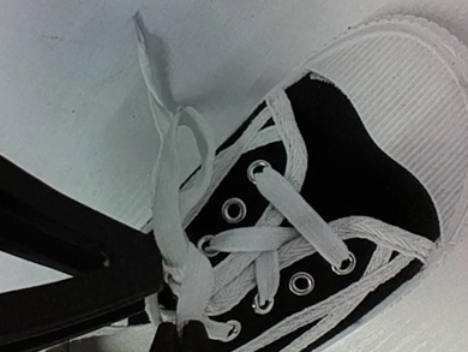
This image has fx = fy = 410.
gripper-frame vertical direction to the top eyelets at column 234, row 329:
down
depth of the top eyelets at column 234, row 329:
13 centimeters
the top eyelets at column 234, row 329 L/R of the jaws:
right
